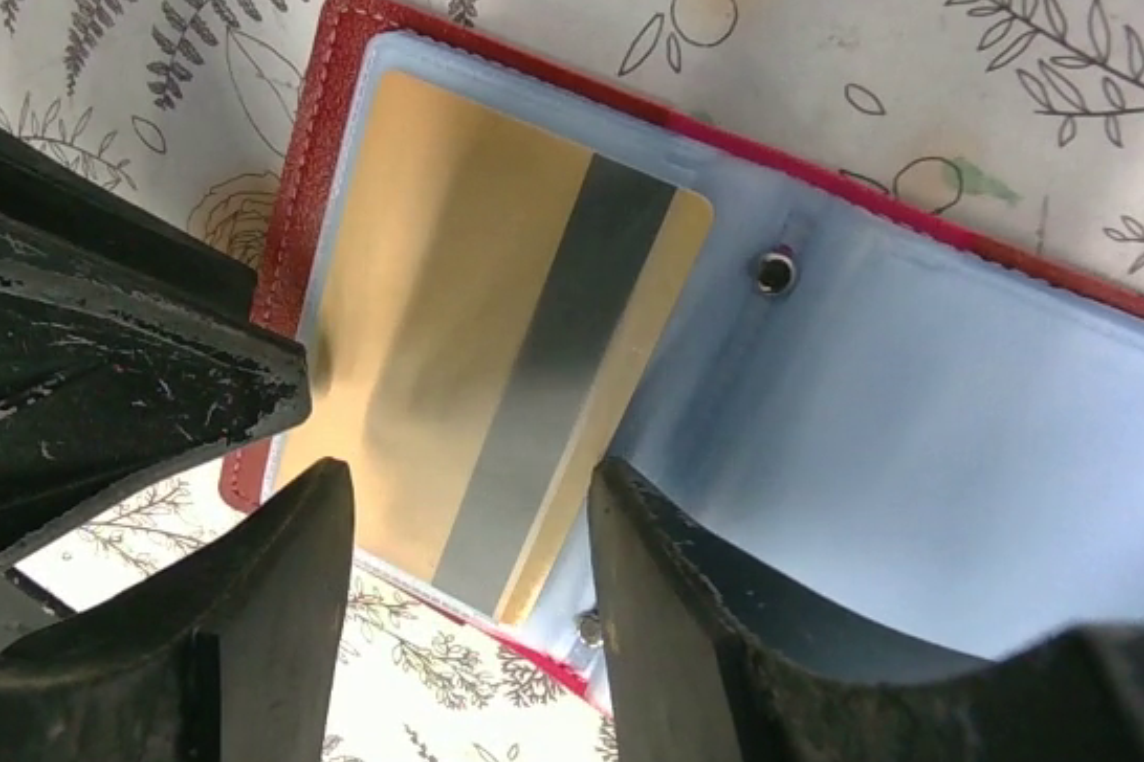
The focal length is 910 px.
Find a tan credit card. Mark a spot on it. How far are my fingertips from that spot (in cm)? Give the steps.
Where the fingertips would meet: pixel (468, 477), depth ≈ 14.9 cm
Tan credit card: pixel (518, 250), depth ≈ 14.0 cm
Forward = object depth − fingertip depth = 14.0 − 14.9 = -0.9 cm
Right of the fingertips ≈ 0.8 cm
Down from the fingertips ≈ -3.6 cm
Straight-line distance = √(forward² + right² + down²) = √((-0.9)² + 0.8² + (-3.6)²) = 3.8 cm
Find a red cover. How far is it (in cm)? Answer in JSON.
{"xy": [363, 15], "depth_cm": 14.7}
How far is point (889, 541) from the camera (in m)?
0.133
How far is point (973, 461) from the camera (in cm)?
12.7
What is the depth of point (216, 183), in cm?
17.0
